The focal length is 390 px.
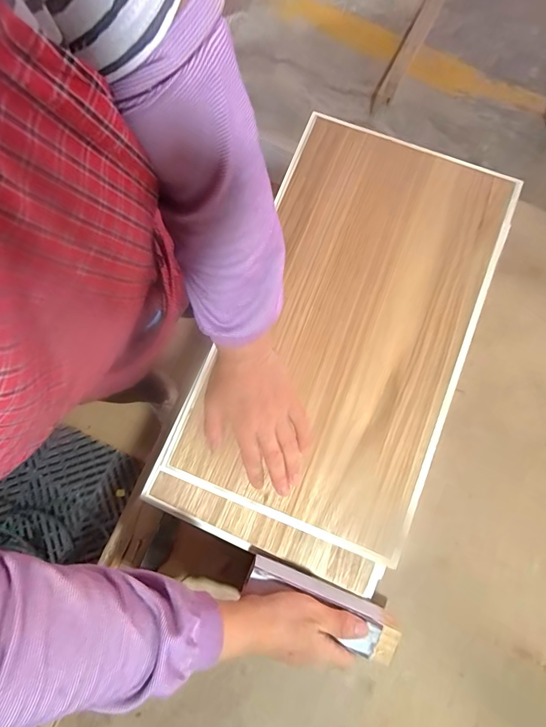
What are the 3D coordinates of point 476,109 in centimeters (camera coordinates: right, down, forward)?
(74.0, -92.7, 143.4)

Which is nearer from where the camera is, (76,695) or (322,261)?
(76,695)

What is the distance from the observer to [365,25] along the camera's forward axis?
5.056 feet

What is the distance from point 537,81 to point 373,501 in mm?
1788

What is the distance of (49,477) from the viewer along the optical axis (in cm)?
120.2

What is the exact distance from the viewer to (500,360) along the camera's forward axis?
0.483 metres

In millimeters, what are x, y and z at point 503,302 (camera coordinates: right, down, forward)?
(286, -76, 489)

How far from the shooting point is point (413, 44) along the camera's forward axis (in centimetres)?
151.3

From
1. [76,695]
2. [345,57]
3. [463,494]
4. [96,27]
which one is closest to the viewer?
[96,27]

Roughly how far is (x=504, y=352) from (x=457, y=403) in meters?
0.085

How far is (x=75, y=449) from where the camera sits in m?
1.262

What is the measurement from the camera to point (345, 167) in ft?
1.582

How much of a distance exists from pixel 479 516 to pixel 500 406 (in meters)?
0.133

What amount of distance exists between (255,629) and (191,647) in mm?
61

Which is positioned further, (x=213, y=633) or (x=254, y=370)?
(x=254, y=370)

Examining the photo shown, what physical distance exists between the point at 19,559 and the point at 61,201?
0.259m

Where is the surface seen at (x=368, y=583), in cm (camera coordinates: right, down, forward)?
(10.3, 23.7, 42.4)

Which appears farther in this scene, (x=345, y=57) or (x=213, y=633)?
(x=345, y=57)

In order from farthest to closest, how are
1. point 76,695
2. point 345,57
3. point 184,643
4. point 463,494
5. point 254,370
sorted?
point 345,57, point 463,494, point 254,370, point 184,643, point 76,695

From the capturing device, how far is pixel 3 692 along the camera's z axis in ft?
0.780

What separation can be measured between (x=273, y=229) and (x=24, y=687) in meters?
0.340

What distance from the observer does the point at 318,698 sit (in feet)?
1.382

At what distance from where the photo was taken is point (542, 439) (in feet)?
1.542
